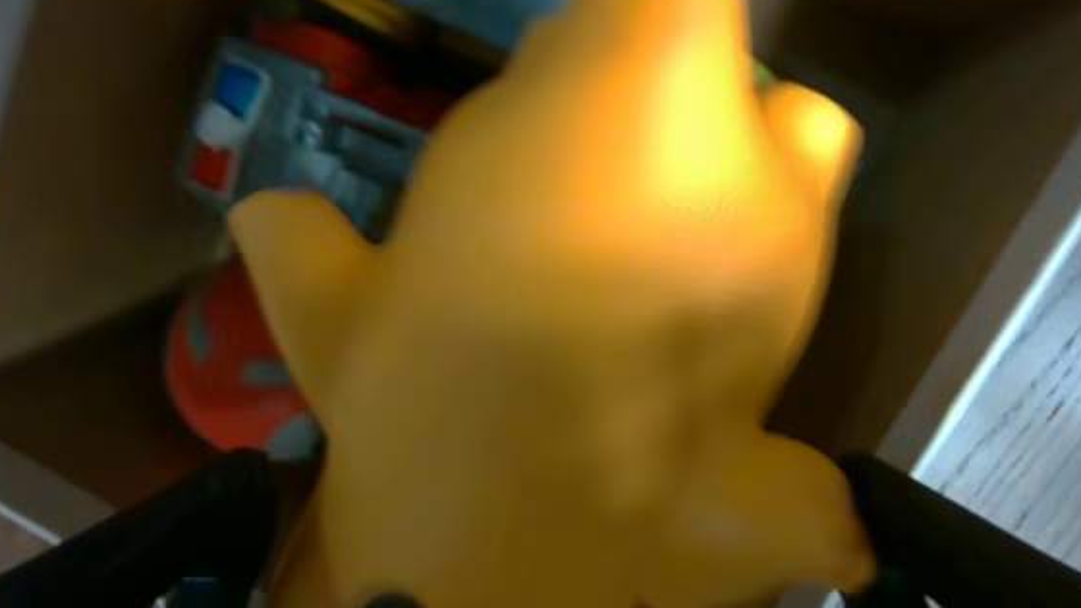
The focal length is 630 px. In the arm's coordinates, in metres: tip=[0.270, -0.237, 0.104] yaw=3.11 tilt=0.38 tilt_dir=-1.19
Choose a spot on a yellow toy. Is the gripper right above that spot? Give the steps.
Yellow toy: at (543, 354)
Going straight down, the gripper lands at: (535, 483)
Gap right in the image ≈ 0.003 m
Gap up in the image ≈ 0.025 m
Image right, in the arm's axes = (cos(yaw), sin(yaw)) = (cos(3.11), sin(3.11)) = (-1.000, 0.032)
Image up, in the arm's axes = (-sin(yaw), cos(yaw)) = (-0.032, -1.000)
Move = gap right · image right + gap up · image up = 0.003 · (-1.000, 0.032) + 0.025 · (-0.032, -1.000) = (-0.004, -0.025) m
Goal = tip + move = (0.270, -0.237) + (-0.004, -0.025) = (0.266, -0.262) m
Length of the move = √((-0.004)² + (-0.025)²) = 0.025 m
Lined up (within 0.02 m)? 0.025 ≥ 0.02, so no
